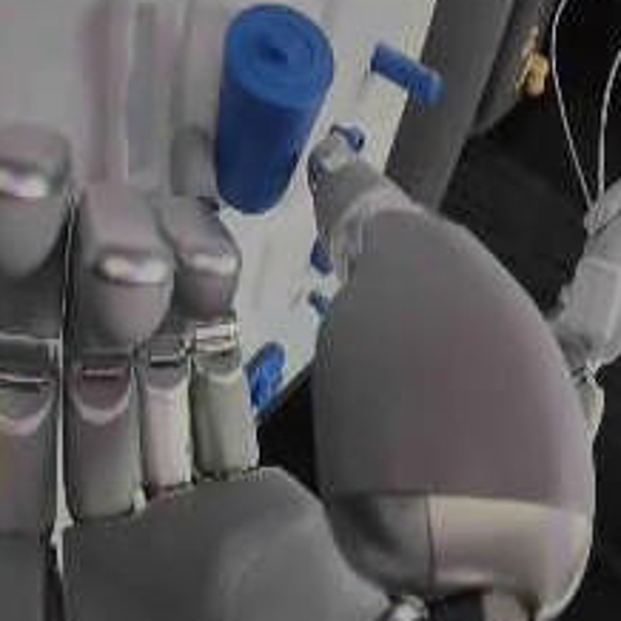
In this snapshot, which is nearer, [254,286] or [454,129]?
[254,286]

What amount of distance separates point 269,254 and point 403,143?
0.197 m

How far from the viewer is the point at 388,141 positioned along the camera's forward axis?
1.041 feet

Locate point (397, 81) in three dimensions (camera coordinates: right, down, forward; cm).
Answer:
(5.3, -10.4, 20.4)

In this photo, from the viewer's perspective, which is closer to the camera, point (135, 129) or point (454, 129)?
point (135, 129)

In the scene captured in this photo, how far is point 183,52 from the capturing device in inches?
4.55

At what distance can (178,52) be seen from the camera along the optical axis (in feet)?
0.373

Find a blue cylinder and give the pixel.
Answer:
[266,101]

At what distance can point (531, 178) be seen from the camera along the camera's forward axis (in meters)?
2.705

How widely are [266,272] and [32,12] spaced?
0.617ft

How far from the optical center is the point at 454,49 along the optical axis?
0.359m

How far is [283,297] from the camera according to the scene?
11.51 inches

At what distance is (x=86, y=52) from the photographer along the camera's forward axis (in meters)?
0.089

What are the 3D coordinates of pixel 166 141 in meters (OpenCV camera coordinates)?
(-0.053, -0.050, 0.130)

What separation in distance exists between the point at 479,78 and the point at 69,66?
595mm

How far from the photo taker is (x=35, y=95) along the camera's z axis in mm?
83

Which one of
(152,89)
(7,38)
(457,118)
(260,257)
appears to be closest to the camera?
(7,38)

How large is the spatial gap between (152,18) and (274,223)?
0.132 metres
